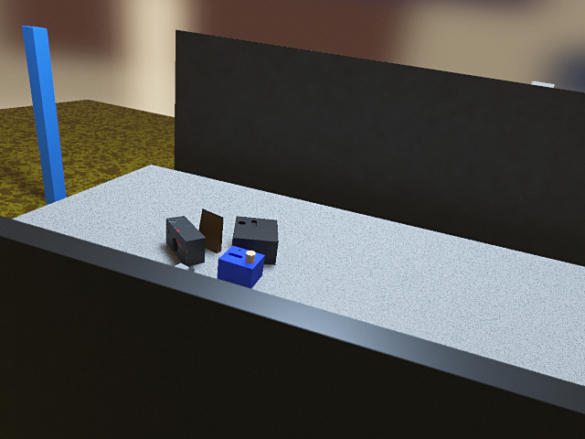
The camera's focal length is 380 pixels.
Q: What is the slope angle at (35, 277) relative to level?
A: about 90 degrees
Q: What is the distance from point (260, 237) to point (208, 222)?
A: about 0.12 meters
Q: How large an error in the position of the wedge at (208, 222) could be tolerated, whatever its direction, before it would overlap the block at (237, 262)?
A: about 0.05 meters
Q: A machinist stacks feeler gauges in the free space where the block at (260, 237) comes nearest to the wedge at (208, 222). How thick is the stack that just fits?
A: about 0.02 meters
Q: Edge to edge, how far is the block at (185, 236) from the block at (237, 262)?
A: about 0.05 meters
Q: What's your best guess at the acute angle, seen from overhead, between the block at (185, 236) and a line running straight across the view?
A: about 54 degrees
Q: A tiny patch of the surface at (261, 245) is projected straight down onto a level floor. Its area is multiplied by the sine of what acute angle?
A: about 1 degree
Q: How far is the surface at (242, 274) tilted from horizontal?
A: about 90 degrees
